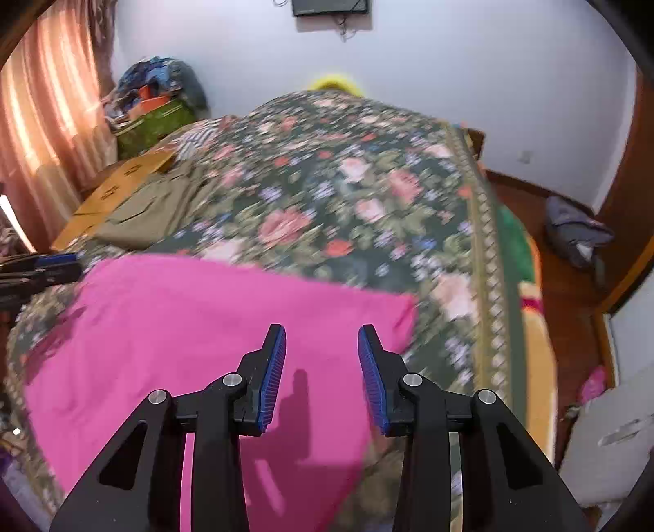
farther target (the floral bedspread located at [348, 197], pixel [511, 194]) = pixel [511, 194]
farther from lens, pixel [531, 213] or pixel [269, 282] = pixel [531, 213]
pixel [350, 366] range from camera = 157 mm
